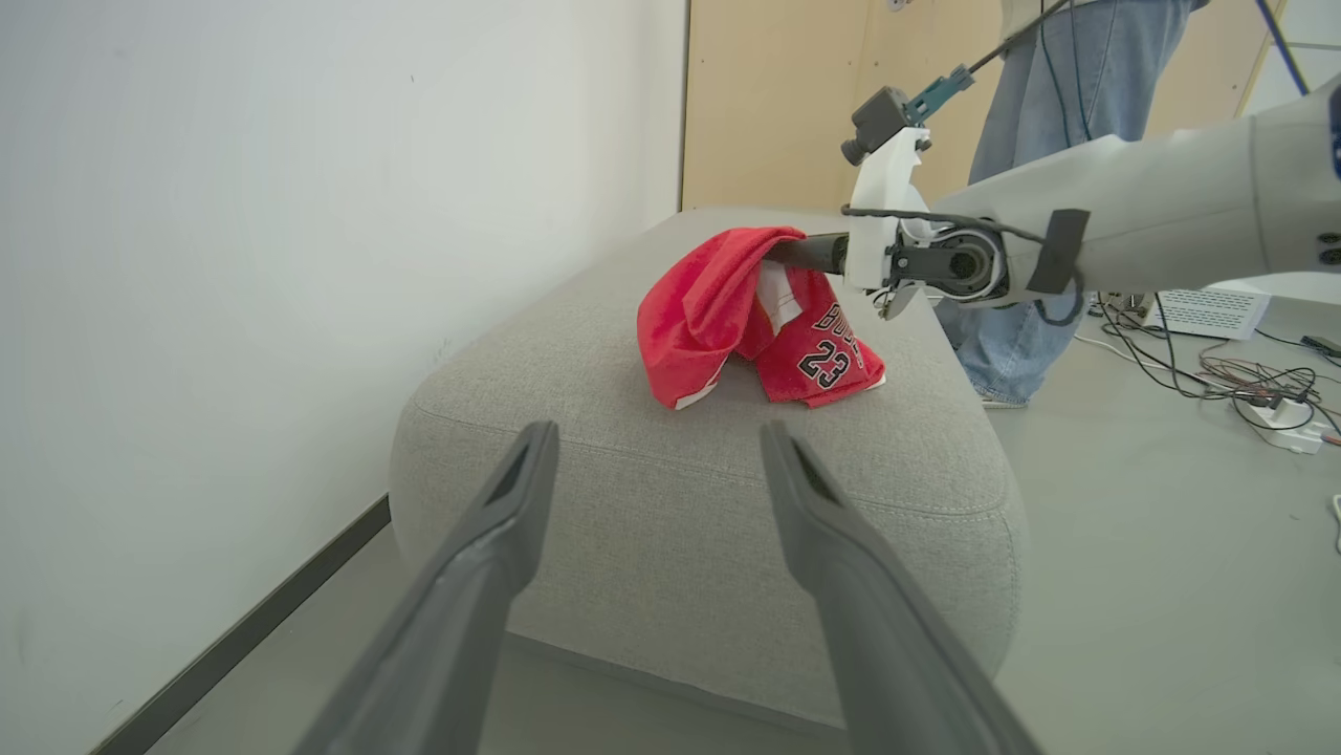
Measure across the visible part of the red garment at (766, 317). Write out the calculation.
Real size ≈ 16.3 cm
Endpoints: (637, 319), (843, 316)
Size in pixels = √((843 - 637)² + (319 - 316)²) = 206 px
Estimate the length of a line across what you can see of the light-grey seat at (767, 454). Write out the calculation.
Real size ≈ 51.1 cm
Endpoints: (437, 372), (1022, 518)
Size in pixels = √((1022 - 437)² + (518 - 372)²) = 603 px
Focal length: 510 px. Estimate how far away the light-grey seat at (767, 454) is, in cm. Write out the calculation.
Depth = focal length × real size / size in pixels = 510 × 51.1 / 603 = 43.2 cm
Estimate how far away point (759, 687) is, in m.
0.429
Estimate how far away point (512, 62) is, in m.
0.872
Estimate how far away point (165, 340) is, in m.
0.470
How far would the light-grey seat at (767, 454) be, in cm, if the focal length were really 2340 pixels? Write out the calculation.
Depth = focal length × real size / size in pixels = 2340 × 51.1 / 603 = 198.3 cm
